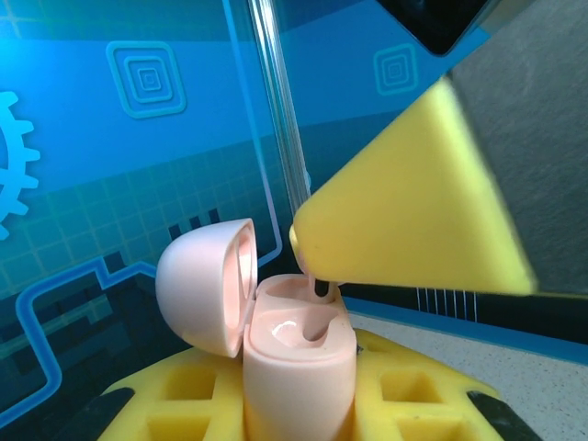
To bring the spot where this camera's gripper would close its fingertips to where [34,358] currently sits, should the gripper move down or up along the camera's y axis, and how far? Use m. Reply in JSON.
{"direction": "down", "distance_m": 0.148}

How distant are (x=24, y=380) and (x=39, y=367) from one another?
21 mm

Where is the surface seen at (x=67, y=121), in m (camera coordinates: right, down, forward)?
(-0.312, -0.135, 0.487)

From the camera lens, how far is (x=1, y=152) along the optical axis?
1.427 feet

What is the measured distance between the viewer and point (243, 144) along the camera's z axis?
72.2 cm

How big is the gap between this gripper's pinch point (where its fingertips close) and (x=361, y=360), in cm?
2.3

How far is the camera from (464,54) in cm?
54.1

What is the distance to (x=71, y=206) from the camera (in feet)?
1.62

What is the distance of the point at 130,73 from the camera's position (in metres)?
0.55

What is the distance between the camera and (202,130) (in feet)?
2.13

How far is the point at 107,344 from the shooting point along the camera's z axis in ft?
1.75

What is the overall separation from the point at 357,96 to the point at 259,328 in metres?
0.67

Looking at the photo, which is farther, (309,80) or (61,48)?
(309,80)

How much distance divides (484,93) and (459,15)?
85mm

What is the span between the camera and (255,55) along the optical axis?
73.3 cm

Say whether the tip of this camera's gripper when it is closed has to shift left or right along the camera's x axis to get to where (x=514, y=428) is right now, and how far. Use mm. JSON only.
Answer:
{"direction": "right", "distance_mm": 33}

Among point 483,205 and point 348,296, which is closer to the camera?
point 483,205

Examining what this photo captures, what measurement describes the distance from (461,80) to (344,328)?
0.05 metres

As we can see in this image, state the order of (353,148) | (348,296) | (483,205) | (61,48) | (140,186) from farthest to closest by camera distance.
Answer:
(348,296), (353,148), (140,186), (61,48), (483,205)

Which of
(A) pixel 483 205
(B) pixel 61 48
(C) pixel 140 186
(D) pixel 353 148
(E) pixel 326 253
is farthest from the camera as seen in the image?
(D) pixel 353 148

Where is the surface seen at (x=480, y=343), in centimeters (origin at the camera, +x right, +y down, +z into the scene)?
(32.0, 21.2, 61.0)

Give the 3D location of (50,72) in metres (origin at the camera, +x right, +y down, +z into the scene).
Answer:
(-0.324, -0.196, 0.470)

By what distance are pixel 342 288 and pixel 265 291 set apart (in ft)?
2.67

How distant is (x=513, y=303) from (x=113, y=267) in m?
0.67

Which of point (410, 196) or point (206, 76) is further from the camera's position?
point (206, 76)

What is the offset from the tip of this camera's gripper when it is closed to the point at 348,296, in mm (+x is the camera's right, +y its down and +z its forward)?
(131, 150, 773)

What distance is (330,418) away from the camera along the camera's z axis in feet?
0.19
